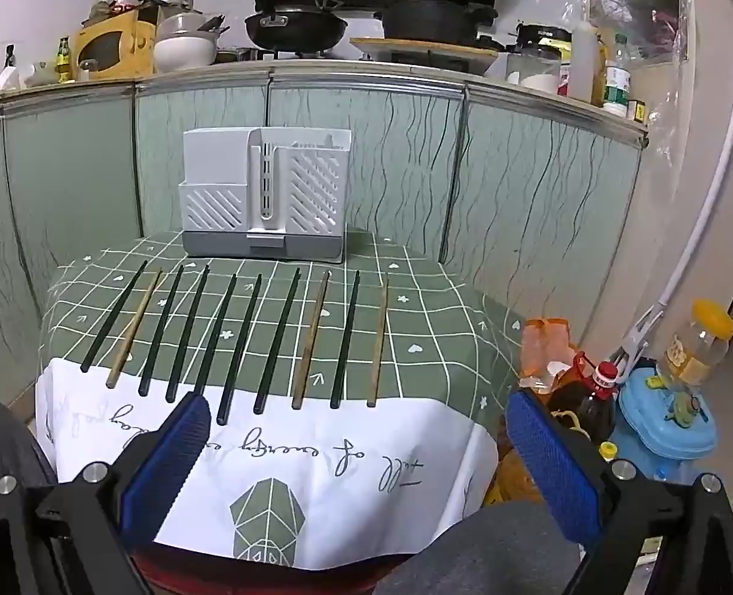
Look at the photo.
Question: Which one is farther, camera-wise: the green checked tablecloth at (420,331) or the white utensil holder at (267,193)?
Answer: white utensil holder

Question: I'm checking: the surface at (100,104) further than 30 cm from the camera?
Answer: yep

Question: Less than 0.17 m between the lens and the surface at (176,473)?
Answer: yep

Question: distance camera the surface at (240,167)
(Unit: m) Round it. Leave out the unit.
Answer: 0.46

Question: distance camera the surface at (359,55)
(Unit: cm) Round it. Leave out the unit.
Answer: 115

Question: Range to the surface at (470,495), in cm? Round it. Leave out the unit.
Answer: 35

